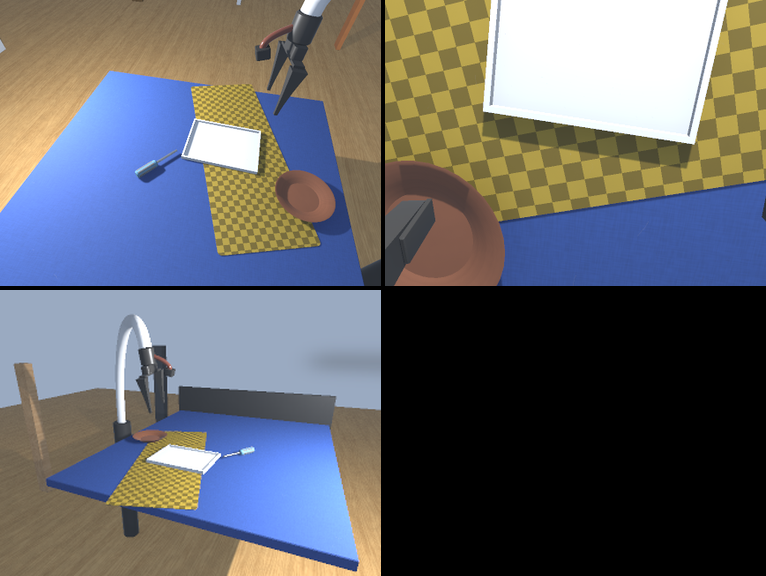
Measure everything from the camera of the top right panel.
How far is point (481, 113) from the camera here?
30.8cm

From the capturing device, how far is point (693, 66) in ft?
0.926

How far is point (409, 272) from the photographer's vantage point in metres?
0.345

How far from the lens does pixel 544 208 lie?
1.060 ft

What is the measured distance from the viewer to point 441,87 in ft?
1.004

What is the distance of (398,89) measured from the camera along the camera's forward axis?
310 mm

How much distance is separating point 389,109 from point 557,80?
0.143m

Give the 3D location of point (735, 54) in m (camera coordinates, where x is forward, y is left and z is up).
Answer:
(0.281, -0.117, 0.065)

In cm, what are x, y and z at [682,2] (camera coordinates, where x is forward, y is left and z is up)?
(27.3, -7.6, 10.0)

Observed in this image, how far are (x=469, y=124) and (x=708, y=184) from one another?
0.657ft

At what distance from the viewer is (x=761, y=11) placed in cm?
27.3

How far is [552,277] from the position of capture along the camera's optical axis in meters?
0.340

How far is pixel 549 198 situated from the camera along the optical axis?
0.320m

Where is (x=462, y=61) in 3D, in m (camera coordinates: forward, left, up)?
(0.300, 0.090, 0.064)
